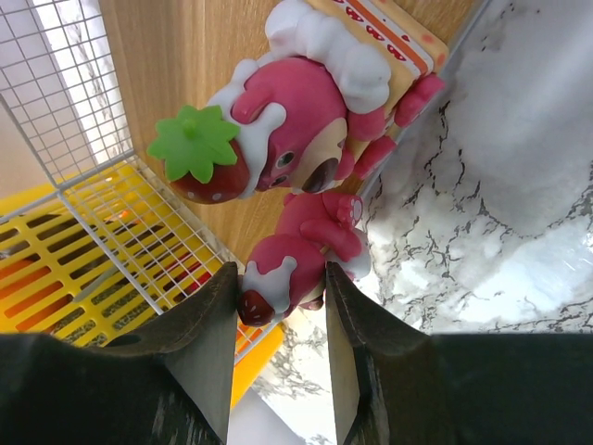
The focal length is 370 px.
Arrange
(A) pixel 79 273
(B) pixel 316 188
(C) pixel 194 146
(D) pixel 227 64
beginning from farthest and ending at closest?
1. (A) pixel 79 273
2. (D) pixel 227 64
3. (B) pixel 316 188
4. (C) pixel 194 146

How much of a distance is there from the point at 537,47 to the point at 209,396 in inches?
4.72

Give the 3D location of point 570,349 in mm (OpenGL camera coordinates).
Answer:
(25, -12, -33)

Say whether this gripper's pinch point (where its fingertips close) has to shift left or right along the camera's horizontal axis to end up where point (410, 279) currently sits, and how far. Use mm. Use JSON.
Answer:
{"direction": "right", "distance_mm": 62}

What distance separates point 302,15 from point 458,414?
0.279ft

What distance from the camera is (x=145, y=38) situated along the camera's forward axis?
7.73 inches

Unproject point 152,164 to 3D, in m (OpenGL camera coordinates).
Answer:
(-0.124, 0.051, -0.307)

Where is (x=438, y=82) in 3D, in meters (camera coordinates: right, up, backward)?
(0.036, 0.036, -0.092)

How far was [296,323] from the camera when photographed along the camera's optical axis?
325 mm

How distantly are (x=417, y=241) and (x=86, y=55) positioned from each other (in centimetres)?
30.0

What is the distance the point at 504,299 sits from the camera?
147mm

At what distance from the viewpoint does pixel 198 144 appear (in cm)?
7.3

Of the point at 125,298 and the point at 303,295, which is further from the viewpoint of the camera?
the point at 125,298

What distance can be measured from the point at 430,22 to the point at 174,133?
71 millimetres

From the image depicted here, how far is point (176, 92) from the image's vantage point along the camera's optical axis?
0.679 ft

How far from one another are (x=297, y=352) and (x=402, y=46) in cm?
33.7

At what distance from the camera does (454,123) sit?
11.9 cm

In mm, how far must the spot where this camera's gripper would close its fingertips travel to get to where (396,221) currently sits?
56

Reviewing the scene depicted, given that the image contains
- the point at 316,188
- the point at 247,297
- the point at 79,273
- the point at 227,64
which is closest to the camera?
the point at 316,188

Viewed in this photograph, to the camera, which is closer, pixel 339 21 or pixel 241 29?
pixel 339 21

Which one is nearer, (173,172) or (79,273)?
(173,172)

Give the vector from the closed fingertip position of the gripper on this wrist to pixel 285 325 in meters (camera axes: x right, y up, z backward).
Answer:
(-0.007, -0.078, -0.202)

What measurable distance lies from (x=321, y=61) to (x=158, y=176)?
0.856ft

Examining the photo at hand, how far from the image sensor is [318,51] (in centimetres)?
8.2

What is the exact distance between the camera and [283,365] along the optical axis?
0.446 metres

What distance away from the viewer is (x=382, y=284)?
0.200 m

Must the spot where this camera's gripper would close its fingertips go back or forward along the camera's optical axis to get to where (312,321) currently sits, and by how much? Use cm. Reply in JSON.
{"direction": "forward", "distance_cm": 14.9}
